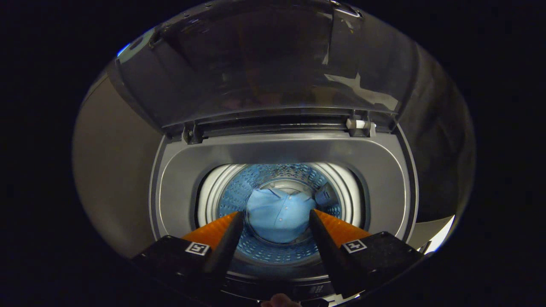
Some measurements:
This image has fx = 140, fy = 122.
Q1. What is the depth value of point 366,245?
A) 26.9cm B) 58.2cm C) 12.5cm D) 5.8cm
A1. D

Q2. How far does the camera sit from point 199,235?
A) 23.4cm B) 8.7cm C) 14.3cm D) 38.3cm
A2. B

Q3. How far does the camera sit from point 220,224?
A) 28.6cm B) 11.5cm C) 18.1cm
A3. B

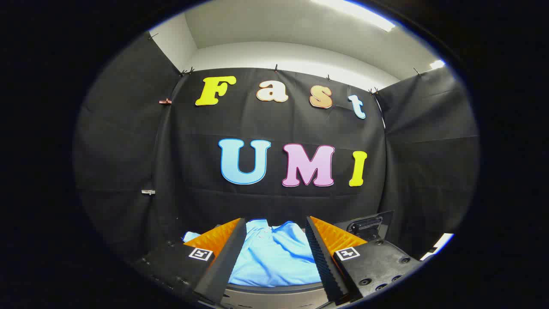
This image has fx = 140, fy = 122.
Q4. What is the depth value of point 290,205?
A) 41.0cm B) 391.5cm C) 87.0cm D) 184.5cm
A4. C

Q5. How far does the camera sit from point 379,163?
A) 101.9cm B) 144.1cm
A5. A

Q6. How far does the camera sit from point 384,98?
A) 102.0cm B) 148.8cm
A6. A

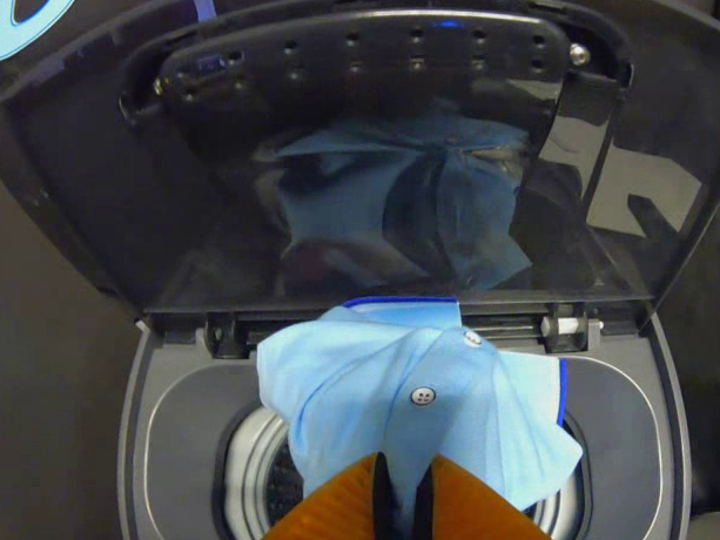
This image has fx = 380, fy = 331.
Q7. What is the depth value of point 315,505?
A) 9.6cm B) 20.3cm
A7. A

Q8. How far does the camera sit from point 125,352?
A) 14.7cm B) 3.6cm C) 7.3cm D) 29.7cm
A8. D

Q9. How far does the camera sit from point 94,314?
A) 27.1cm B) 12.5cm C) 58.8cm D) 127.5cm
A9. A

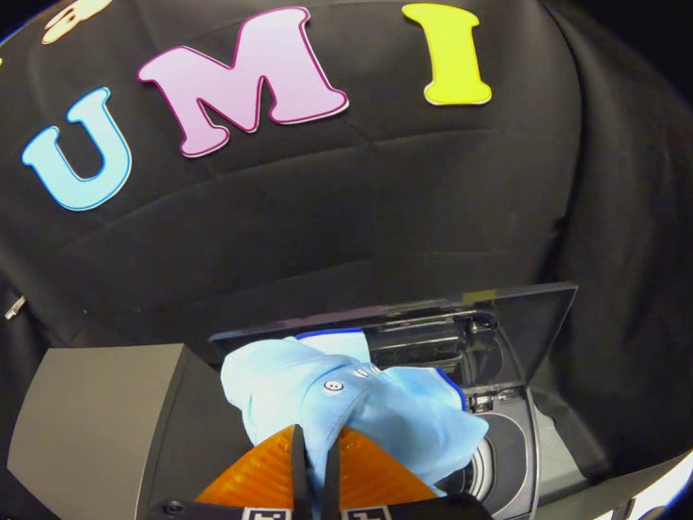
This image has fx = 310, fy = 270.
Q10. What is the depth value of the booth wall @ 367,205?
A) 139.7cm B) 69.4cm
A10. B

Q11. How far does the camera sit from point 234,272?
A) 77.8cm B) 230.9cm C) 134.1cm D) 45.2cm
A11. A

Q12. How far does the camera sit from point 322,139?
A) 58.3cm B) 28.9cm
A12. A

